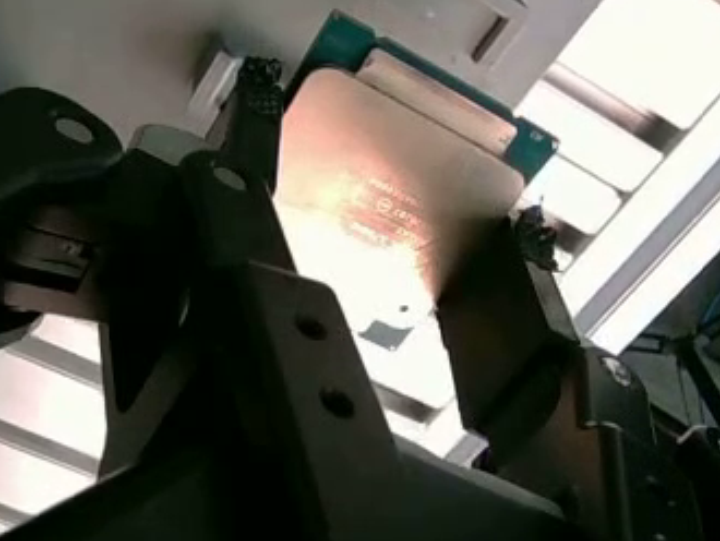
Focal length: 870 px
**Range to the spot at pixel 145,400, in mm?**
Approximately 98 mm.

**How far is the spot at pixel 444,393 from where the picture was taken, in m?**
About 0.29 m from the camera.

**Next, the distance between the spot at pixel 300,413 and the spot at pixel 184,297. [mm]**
Around 30 mm, point to point.

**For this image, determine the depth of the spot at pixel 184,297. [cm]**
Depth: 10 cm.

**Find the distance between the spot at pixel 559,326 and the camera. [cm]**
13 cm.

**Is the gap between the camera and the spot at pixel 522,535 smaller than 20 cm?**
Yes.

